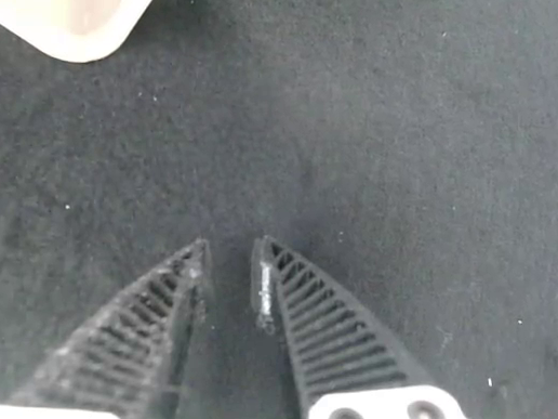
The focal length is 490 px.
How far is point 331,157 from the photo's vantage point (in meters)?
0.195

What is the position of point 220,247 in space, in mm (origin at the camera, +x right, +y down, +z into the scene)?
(-20, 13, 169)

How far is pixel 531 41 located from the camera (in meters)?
0.256

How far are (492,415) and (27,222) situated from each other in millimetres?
189

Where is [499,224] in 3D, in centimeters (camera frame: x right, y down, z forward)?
(9.8, 0.7, 22.6)

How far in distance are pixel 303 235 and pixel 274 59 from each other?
0.229 ft

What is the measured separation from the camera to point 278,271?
0.413ft

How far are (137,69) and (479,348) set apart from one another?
173 millimetres

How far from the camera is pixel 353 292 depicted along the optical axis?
188 millimetres

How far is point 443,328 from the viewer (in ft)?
0.667

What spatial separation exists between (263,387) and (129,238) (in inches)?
2.64

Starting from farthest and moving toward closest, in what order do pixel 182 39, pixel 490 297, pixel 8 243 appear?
pixel 490 297, pixel 182 39, pixel 8 243

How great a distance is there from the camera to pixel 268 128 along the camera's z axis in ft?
0.607

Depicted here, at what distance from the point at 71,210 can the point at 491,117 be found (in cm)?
18.9

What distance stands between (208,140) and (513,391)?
162 mm

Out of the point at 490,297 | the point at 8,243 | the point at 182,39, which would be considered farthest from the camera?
the point at 490,297

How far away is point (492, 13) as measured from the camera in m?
0.248

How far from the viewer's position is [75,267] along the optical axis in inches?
5.85

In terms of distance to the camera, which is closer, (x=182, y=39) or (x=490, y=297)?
(x=182, y=39)

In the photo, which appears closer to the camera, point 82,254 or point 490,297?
point 82,254

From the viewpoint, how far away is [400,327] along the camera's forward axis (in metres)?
0.195

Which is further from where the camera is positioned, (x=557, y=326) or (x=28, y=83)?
(x=557, y=326)

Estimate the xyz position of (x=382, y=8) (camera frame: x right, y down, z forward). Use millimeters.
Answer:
(46, -90, 219)
